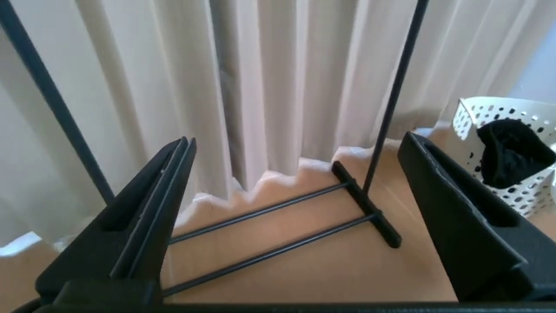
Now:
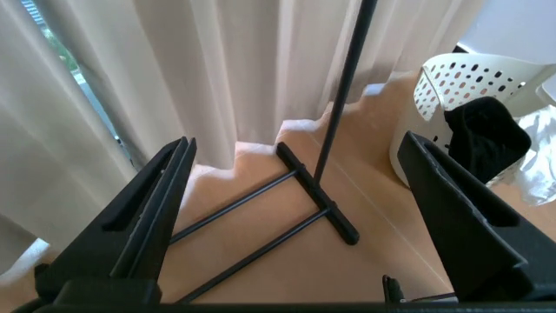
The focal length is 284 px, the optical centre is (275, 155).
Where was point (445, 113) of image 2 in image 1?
[477, 130]
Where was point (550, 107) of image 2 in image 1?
out of view
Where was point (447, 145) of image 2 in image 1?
[481, 160]
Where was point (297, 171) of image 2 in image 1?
[348, 184]
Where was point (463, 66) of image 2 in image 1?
[501, 109]
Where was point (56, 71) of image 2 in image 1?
[213, 66]
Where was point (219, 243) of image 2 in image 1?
[278, 229]
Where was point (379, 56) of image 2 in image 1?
[425, 103]
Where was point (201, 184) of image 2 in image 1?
[268, 185]
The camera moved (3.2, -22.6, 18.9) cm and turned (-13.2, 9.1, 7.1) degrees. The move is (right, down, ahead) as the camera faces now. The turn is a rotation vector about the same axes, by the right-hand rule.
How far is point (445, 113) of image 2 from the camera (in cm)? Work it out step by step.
Same point in image 1: (477, 130)
Lens distortion: small
With the camera's turn undone = (477, 130) rotated by (13.2, -9.1, -7.1) degrees = (416, 45)
Shift in y = 45 - 113 = -68 px
Pixels from centre = 45 - 155 = -110 px
Depth = (focal length * move down - pixels from centre * move ahead) / shift = (284 * (-22.6) - (-110) * 18.9) / (-68) = (-6418.4 - (-2079)) / (-68) = -4339.4 / (-68) = 63.8 cm
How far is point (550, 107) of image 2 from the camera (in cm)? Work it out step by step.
Same point in image 1: out of view, so can't triangulate
Depth ≈ 67.1 cm
